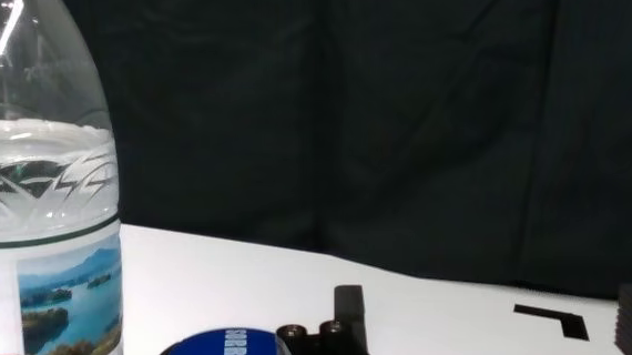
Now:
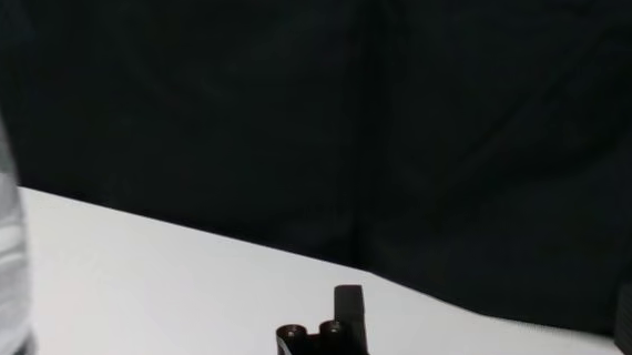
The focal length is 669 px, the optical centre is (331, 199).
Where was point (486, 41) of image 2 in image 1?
[401, 63]
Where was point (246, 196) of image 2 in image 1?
[228, 202]
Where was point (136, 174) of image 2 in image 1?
[137, 191]
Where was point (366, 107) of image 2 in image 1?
[318, 121]
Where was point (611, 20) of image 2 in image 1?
[488, 42]
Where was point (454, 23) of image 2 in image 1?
[377, 52]
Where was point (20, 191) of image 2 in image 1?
hidden
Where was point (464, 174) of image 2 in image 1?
[396, 167]
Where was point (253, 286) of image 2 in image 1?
[237, 269]
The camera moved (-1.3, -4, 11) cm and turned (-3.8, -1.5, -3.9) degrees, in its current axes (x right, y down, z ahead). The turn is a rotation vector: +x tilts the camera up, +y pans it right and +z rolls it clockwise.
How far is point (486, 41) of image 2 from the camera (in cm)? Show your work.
In image 1: (401, 63)
Lens distortion: small
Without the rotation = (401, 63) rotated by (3.8, 1.5, 3.9) degrees = (431, 21)
Parallax in x = 431 - 486 = -55 px
Pixels from centre = 431 - 331 = 100 px
Depth = (focal length * move right - pixels from centre * move ahead) / parallax = (669 * (-1.3) - 100 * 11) / (-55) = (-869.7 - 1100) / (-55) = -1969.7 / (-55) = 35.8 cm
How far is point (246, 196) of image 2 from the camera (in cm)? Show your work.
In image 1: (228, 202)
Lens distortion: small
Without the rotation = (228, 202) rotated by (3.8, 1.5, 3.9) degrees = (247, 151)
Parallax in y = 151 - 196 = -45 px
Pixels from centre = 151 - 199 = -48 px
Depth = (focal length * move down - pixels from centre * move ahead) / parallax = (669 * (-4) - (-48) * 11) / (-45) = (-2676 - (-528)) / (-45) = -2148 / (-45) = 47.7 cm
